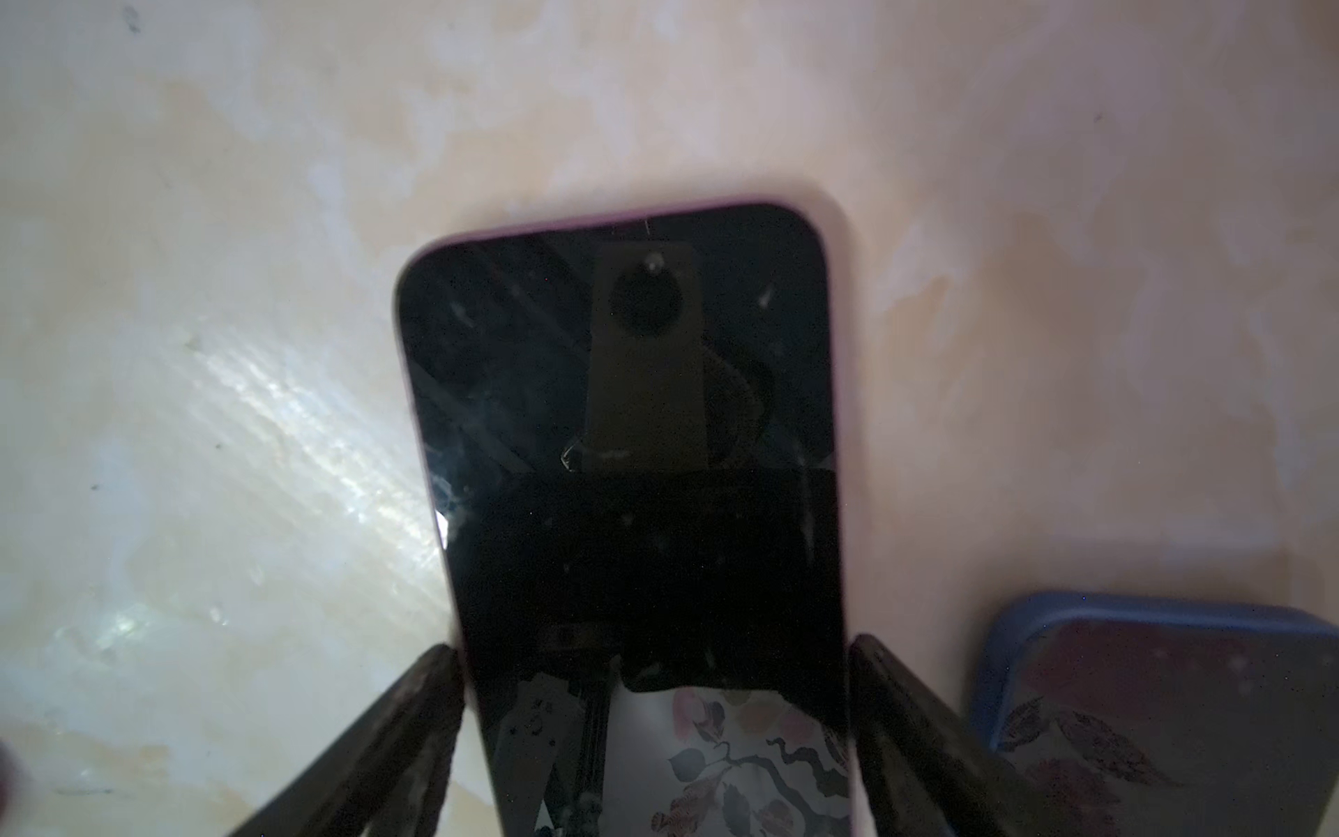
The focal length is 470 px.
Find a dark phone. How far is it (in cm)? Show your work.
Location: (621, 356)
Edge pixels: (447, 538), (837, 516)
Span in the image = sqrt((837 - 447)^2 + (538 - 516)^2) = 391 px
Physical span: about 6.9 cm
Distance from the camera = focal length * physical span / span in the image = 470 * 6.9 / 391 = 8.3 cm
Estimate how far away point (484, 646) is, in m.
0.087
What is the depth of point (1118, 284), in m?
0.089
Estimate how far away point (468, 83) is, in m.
0.080
